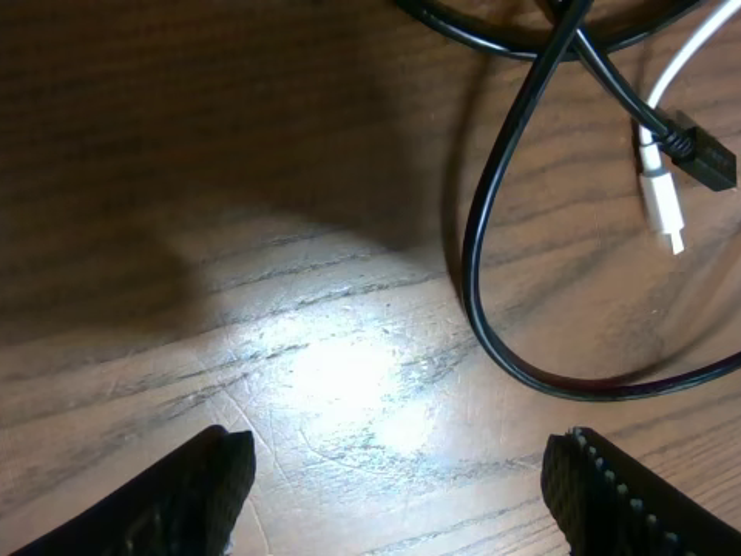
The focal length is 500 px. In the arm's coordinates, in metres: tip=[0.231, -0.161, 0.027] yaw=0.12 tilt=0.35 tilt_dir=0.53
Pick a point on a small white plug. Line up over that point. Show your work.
Small white plug: pixel (655, 179)
Going straight down, the gripper lands at: (347, 362)
Offset right in the picture ≈ 0.090 m
Offset up in the picture ≈ 0.045 m
Picture right, in the arm's axes = (cos(yaw), sin(yaw)) = (cos(0.12), sin(0.12)) = (0.993, 0.120)
Picture up, in the arm's axes = (-sin(yaw), cos(yaw)) = (-0.120, 0.993)
Move = offset right * picture right + offset up * picture up = 0.090 * (0.993, 0.120) + 0.045 * (-0.120, 0.993) = (0.084, 0.055) m
Goal = tip + move = (0.231, -0.161) + (0.084, 0.055) = (0.315, -0.106) m
Distance to move = sqrt(0.084^2 + 0.055^2) = 0.100 m
Lined up already (within 0.02 m)? 0.100 >= 0.02, so no
